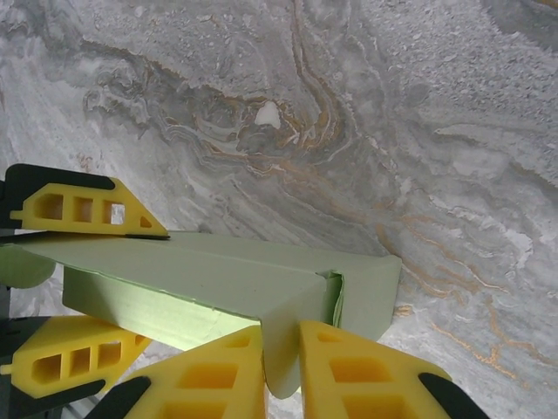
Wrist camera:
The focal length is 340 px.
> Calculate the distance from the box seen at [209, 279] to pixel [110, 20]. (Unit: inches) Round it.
Roughly 13 inches.
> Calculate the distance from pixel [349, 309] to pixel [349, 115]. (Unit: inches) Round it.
Roughly 5 inches.
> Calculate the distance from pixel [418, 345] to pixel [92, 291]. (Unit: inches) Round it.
Roughly 7 inches.
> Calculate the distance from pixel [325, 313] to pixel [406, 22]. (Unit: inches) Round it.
Roughly 7 inches.
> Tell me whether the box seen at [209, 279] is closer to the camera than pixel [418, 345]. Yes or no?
Yes.
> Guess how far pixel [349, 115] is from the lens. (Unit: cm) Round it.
Roughly 21 centimeters.
